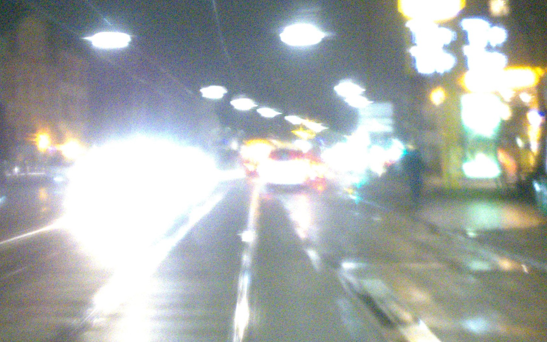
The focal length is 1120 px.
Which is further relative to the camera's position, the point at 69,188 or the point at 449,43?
the point at 69,188

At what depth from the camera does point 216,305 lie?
38.2ft

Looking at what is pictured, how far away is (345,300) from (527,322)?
217 cm

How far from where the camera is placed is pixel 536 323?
10769 mm

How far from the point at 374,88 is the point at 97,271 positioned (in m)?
46.9

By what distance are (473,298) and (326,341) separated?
3.29 metres

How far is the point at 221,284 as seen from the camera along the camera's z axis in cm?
1363

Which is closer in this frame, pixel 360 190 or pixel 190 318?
pixel 190 318

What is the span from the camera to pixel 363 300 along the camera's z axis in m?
12.3

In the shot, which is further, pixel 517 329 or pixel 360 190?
pixel 360 190

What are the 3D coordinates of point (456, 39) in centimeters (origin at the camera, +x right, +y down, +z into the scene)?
(719, -512, 4396)

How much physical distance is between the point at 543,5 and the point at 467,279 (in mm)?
20550

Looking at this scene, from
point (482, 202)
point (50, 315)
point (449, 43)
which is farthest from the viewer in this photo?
point (449, 43)

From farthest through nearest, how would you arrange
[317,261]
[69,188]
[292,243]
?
[69,188], [292,243], [317,261]

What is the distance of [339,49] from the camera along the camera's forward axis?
60.9 metres

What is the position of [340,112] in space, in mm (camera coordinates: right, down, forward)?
(3635, -3172, 61324)

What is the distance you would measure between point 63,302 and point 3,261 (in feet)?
18.0

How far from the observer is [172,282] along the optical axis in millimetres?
13811

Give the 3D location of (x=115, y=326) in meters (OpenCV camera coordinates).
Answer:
(-1.47, 1.44, 10.42)

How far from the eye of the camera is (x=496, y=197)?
116ft

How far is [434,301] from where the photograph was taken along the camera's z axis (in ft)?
39.5

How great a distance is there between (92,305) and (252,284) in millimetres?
2558

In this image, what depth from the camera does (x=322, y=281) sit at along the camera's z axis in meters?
14.1
